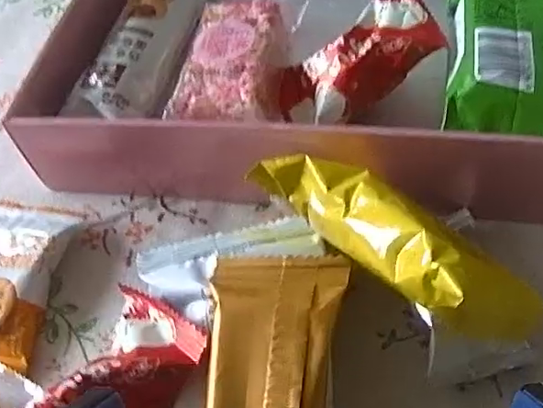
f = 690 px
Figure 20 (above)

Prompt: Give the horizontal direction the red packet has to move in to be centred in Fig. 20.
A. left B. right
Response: B. right

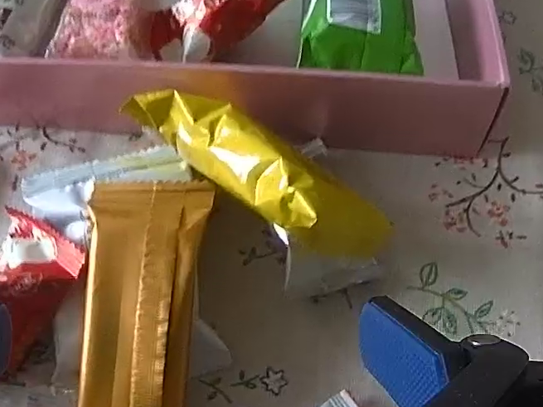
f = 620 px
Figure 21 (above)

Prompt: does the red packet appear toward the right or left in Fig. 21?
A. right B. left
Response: B. left

